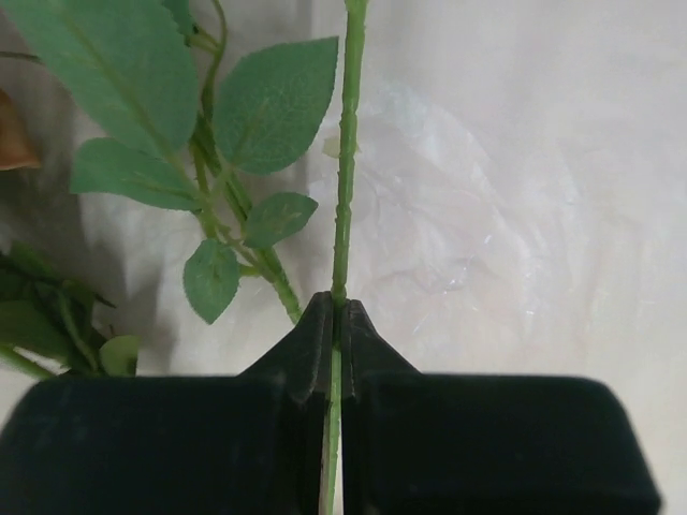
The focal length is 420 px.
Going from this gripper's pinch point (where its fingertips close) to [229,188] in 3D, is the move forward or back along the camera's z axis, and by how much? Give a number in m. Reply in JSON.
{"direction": "back", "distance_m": 0.021}

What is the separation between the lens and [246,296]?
17.0cm

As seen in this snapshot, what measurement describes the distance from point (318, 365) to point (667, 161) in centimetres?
18.1

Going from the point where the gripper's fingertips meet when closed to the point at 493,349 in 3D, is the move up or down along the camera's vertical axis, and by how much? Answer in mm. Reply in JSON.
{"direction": "down", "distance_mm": 27}

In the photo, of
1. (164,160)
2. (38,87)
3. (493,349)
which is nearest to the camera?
(164,160)

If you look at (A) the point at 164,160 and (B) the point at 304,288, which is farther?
(B) the point at 304,288

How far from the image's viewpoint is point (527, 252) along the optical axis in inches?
7.23

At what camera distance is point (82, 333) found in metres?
0.137

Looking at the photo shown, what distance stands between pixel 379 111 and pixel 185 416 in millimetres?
137

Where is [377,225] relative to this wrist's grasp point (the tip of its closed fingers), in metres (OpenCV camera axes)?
(0.016, -0.030, 0.018)

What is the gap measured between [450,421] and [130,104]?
0.097m

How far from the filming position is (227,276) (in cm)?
14.2

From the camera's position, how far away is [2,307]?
4.60 inches

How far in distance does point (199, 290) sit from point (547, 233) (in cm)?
14.4

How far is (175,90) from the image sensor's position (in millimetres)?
97

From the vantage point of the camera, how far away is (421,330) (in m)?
0.192

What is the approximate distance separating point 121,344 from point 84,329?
0.013m

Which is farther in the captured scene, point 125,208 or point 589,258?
point 589,258

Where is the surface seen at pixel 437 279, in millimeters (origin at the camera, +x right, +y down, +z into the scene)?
(40, 10, 182)

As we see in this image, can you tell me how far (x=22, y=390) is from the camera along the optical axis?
0.170 meters

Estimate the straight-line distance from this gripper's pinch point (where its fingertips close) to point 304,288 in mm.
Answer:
28

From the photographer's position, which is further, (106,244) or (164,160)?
(106,244)

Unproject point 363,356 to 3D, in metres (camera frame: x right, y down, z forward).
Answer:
(0.004, 0.021, 0.089)

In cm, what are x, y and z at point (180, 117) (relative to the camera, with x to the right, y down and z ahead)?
(-4.0, -3.4, 10.2)

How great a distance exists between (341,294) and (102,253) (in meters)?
0.090

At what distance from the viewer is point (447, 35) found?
14.4cm

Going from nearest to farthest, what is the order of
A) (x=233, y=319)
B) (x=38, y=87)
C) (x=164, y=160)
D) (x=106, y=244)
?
(x=164, y=160) → (x=38, y=87) → (x=106, y=244) → (x=233, y=319)
